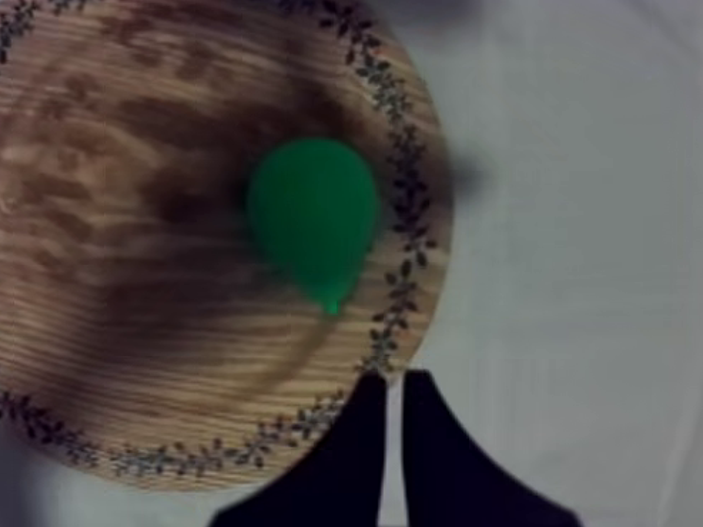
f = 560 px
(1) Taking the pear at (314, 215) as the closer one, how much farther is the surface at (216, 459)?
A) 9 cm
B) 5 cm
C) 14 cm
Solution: B
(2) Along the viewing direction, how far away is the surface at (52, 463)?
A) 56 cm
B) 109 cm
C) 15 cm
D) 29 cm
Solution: D
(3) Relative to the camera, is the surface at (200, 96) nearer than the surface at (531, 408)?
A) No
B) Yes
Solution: B
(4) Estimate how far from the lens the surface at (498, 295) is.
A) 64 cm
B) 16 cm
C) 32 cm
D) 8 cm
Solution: C
